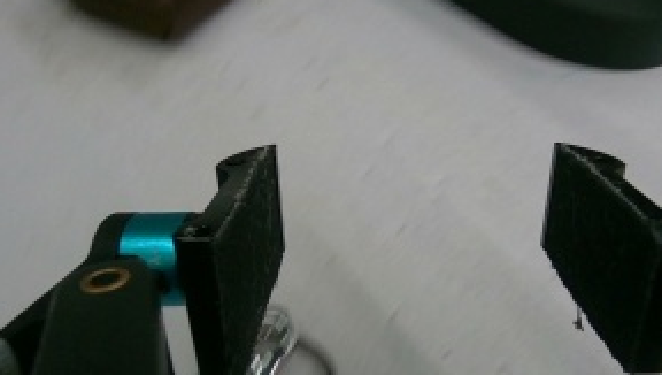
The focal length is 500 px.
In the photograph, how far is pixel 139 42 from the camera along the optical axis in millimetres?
239

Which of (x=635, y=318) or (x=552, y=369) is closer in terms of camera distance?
(x=635, y=318)

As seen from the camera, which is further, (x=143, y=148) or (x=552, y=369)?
(x=143, y=148)

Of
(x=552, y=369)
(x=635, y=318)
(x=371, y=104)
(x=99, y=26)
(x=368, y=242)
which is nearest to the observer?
(x=635, y=318)

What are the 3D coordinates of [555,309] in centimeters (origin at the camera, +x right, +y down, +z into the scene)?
(7.6, 4.1, 16.1)

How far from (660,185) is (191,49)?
212 millimetres

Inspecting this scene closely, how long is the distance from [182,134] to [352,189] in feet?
0.237

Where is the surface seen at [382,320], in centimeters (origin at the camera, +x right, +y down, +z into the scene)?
(1.7, 4.3, 16.0)

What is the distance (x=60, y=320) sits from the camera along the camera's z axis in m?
0.065

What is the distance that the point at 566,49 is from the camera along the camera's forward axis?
0.231 m

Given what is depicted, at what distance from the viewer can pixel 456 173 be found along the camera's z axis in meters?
0.196

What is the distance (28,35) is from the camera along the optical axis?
24.1 cm

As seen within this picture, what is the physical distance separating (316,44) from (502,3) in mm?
91

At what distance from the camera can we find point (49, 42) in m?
0.238

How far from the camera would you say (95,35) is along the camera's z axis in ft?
0.793

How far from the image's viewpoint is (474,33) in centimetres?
24.9

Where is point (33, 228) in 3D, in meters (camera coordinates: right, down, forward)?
(-0.102, 0.014, 0.180)

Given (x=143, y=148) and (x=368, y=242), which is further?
(x=143, y=148)

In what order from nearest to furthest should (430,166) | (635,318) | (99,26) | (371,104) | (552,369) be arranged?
(635,318), (552,369), (430,166), (371,104), (99,26)

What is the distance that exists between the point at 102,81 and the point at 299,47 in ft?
0.285

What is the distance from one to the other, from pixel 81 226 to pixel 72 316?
4.97 inches

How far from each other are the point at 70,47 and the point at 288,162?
120mm

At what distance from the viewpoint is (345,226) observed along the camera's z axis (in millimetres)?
181
